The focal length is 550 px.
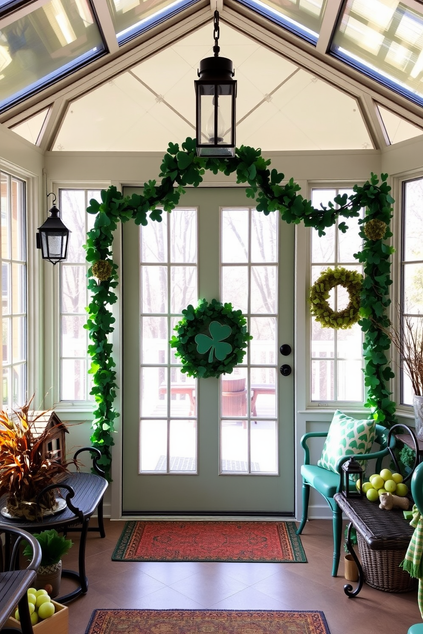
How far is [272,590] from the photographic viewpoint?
3033 mm

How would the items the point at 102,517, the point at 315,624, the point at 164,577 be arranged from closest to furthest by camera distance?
the point at 315,624 → the point at 164,577 → the point at 102,517

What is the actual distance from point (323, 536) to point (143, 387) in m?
1.65

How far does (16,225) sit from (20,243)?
0.46 feet

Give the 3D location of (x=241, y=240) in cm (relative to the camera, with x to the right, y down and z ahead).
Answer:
(23, -57, 409)

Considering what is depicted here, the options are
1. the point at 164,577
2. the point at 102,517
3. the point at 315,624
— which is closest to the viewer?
the point at 315,624

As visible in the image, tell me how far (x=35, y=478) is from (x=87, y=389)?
4.45 feet

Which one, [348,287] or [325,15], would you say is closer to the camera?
[325,15]

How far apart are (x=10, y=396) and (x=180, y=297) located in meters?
1.37

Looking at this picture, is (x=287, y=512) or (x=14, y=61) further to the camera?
(x=287, y=512)

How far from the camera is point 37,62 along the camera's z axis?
3.18 m

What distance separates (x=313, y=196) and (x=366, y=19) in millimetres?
1312

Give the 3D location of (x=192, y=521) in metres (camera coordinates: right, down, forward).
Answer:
(-0.14, 1.50, 3.99)

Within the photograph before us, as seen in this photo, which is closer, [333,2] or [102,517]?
[333,2]

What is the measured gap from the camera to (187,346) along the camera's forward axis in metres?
3.95

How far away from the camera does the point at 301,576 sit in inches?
126

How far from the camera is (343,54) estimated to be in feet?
11.6

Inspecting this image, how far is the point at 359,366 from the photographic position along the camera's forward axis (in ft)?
13.3

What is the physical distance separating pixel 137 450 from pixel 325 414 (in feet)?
4.66

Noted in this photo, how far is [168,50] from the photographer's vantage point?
3.77 m

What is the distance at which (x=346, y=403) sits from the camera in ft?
13.3

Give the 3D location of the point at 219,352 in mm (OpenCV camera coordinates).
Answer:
(57, 256, 3936)

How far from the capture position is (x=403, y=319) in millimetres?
3848
